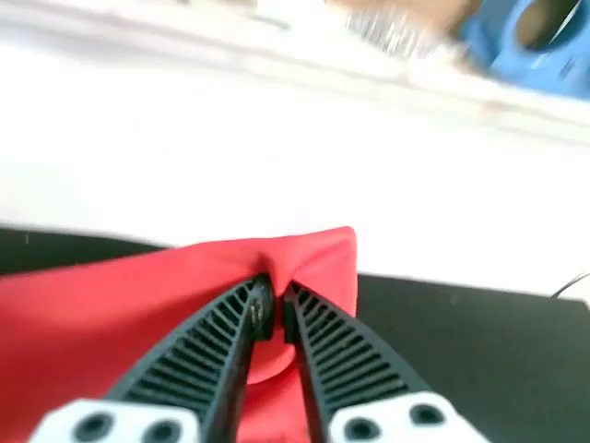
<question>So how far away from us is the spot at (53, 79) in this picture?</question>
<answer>44.8 centimeters</answer>
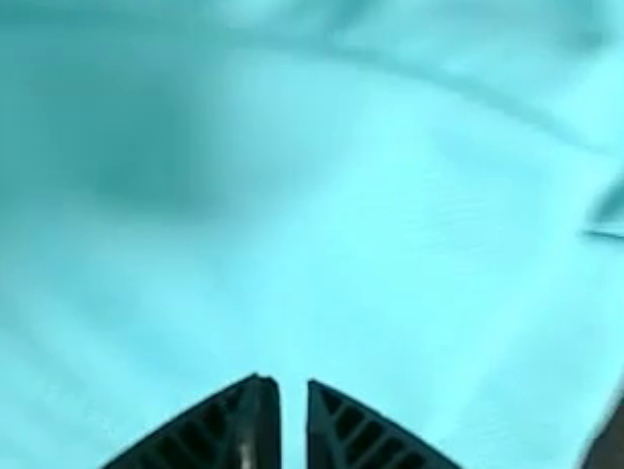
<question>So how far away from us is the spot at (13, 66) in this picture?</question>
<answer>17.3 centimeters</answer>
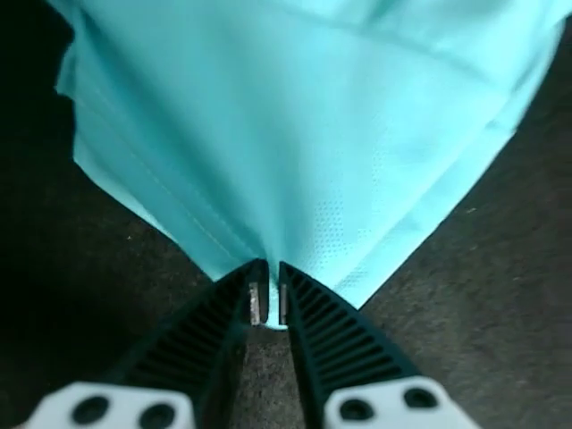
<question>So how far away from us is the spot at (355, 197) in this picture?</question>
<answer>14.6 centimeters</answer>
